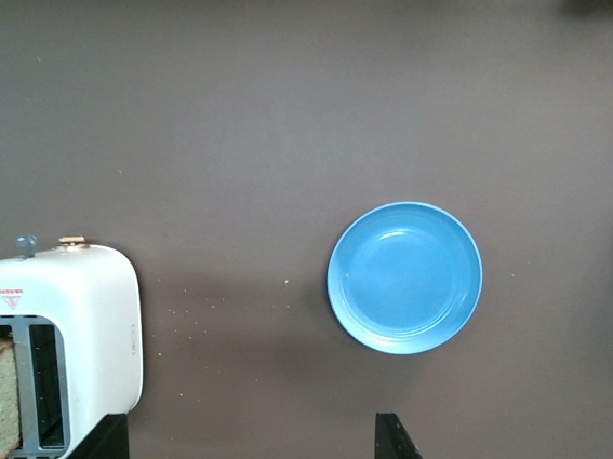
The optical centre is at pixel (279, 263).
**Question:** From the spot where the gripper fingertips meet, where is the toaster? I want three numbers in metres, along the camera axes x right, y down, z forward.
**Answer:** (-0.193, -0.025, 0.231)

